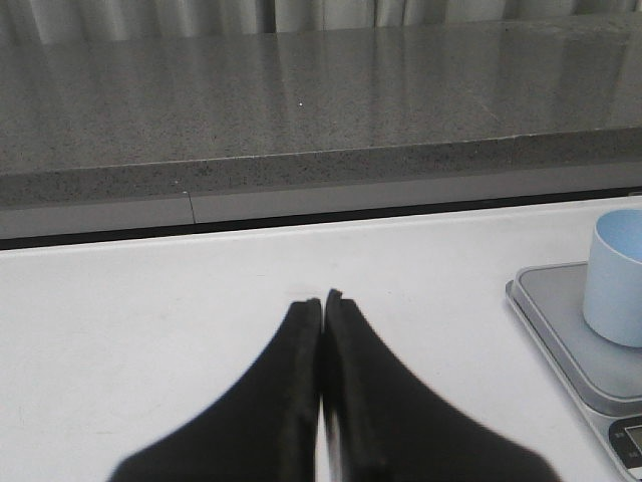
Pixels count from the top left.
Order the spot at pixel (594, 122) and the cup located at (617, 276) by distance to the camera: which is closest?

The cup located at (617, 276).

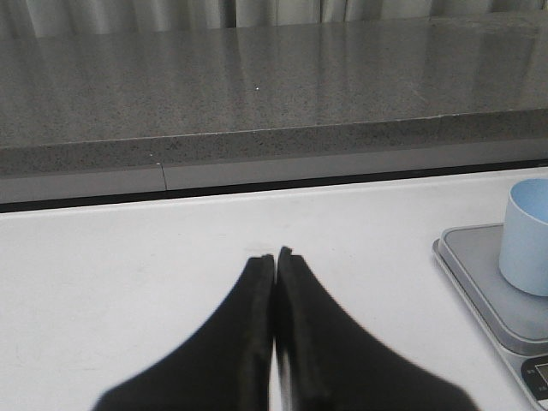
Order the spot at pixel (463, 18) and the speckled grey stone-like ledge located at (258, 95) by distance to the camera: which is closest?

The speckled grey stone-like ledge located at (258, 95).

